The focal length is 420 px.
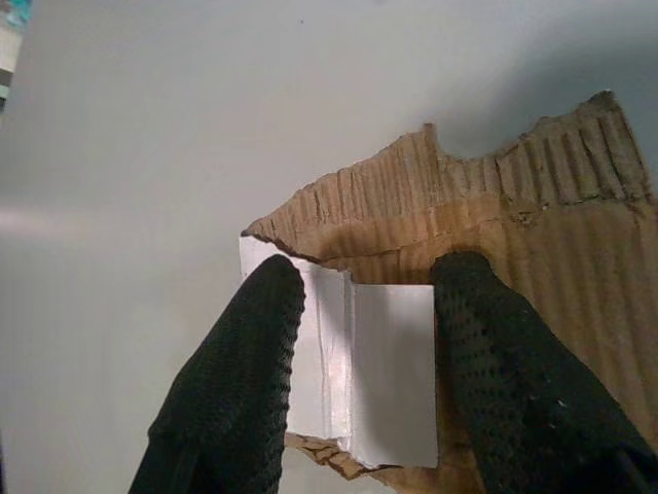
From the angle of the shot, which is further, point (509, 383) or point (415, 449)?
point (415, 449)

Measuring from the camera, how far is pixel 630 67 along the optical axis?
8.4 cm

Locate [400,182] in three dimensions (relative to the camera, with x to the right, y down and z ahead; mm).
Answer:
(19, -18, 117)

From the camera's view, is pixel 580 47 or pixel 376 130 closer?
pixel 580 47

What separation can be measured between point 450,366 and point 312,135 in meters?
0.086

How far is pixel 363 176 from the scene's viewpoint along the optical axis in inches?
4.86

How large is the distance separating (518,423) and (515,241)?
49mm

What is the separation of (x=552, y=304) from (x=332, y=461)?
0.073 metres

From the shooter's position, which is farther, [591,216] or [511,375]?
[591,216]

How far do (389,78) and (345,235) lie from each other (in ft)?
0.156

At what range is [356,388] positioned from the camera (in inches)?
4.44

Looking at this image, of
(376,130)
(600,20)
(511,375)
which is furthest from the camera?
(376,130)

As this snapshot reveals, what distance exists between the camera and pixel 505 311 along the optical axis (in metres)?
0.074

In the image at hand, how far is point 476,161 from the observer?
0.346 feet

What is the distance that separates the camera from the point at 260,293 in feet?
0.263

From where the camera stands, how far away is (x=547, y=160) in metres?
0.096

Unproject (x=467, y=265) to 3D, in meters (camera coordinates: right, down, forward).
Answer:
(0.032, 0.004, 0.097)

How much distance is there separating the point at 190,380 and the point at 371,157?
0.080 metres

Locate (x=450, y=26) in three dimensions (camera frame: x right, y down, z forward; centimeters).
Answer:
(3.2, -5.9, 11.0)

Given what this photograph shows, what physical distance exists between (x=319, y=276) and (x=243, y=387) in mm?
59

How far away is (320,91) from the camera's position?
14.1 cm

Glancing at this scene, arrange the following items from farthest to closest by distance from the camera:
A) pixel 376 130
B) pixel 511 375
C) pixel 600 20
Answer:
1. pixel 376 130
2. pixel 600 20
3. pixel 511 375

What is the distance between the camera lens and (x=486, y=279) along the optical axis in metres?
0.089
